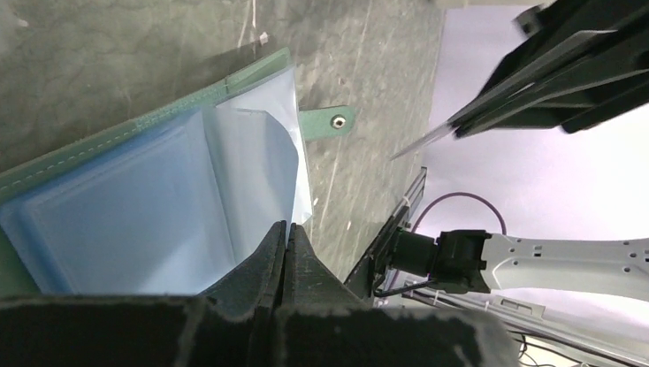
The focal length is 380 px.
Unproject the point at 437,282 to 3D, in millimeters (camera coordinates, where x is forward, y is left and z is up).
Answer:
(547, -159, -140)

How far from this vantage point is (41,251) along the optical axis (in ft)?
0.340

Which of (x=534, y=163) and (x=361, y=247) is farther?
(x=534, y=163)

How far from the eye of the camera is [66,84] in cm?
10.7

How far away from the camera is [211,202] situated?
0.171m

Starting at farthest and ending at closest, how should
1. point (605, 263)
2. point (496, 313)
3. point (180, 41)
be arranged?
point (496, 313), point (605, 263), point (180, 41)

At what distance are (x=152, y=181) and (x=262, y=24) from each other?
9.9 cm

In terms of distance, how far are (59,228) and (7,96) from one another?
0.126 feet

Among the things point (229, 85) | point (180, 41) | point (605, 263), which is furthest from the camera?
point (605, 263)

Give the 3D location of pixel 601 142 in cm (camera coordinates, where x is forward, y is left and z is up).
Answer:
(69.1, -48.8, 7.2)

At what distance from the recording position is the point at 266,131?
178mm

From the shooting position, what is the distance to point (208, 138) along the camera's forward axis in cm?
16.3

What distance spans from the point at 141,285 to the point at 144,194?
3.5 cm

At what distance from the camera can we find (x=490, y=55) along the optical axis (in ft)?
2.368

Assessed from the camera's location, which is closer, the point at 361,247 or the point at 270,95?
the point at 270,95

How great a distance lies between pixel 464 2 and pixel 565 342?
73.4 cm

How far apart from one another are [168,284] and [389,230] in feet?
1.525

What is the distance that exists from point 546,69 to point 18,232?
215 millimetres

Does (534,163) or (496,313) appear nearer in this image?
(534,163)

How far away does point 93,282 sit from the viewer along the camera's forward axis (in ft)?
0.398

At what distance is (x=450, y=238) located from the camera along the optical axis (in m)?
0.560

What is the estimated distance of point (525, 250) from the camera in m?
0.491

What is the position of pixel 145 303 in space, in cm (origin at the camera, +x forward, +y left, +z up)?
(3.4, 1.6, -1.1)
